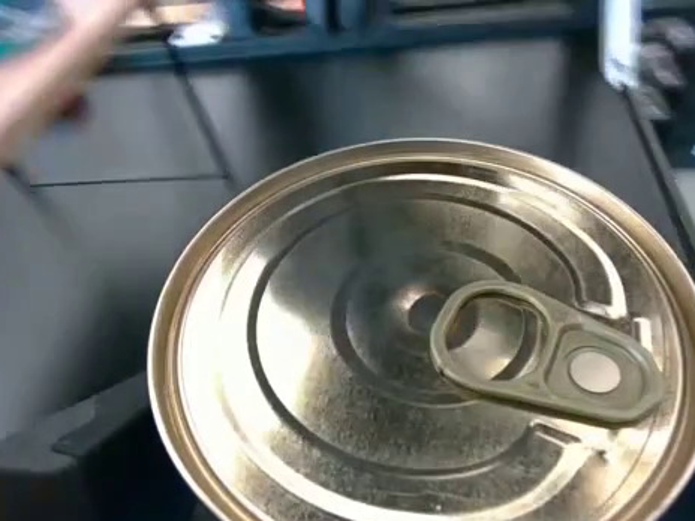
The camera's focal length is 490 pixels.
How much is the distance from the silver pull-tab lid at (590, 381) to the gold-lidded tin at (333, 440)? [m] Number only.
0.039
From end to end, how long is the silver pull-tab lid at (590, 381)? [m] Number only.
0.034
